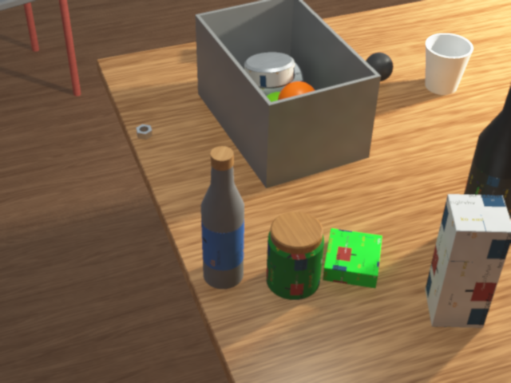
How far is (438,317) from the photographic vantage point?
3.689 ft

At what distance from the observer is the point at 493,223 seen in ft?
3.358

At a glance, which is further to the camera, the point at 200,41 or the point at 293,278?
the point at 200,41

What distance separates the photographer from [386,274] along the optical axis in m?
1.210

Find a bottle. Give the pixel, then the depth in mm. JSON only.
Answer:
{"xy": [223, 224], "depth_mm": 1095}

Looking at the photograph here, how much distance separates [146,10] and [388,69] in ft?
7.264

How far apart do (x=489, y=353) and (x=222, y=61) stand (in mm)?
640

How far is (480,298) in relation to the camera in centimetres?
109.5

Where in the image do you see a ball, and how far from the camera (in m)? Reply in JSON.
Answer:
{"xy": [381, 65], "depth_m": 1.553}

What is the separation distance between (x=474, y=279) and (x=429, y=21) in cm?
86.3

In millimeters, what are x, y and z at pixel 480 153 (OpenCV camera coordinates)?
(319, -54, 1151)

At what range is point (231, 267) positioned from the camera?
1.156 meters

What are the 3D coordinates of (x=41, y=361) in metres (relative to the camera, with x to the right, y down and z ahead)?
(-0.573, 0.453, 2.163)

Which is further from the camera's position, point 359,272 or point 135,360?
point 135,360

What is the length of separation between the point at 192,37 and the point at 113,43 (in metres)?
0.327

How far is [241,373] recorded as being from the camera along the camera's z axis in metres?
1.073

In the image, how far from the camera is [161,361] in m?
2.171

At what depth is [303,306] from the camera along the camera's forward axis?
1.162 m

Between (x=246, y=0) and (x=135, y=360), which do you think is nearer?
(x=135, y=360)
